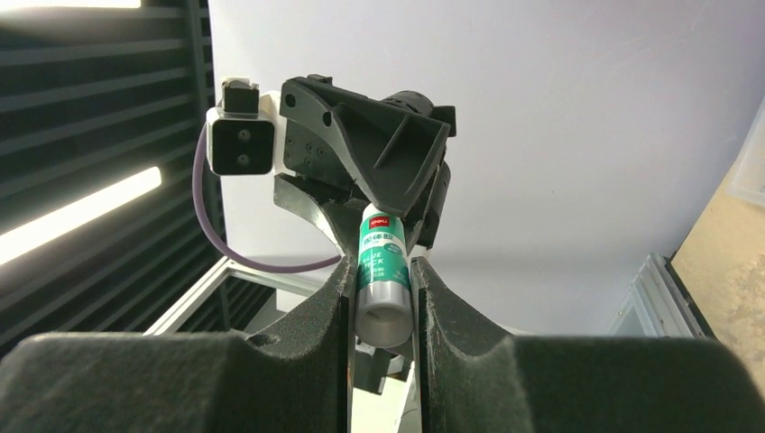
the green glue stick how wide

1.8 centimetres.

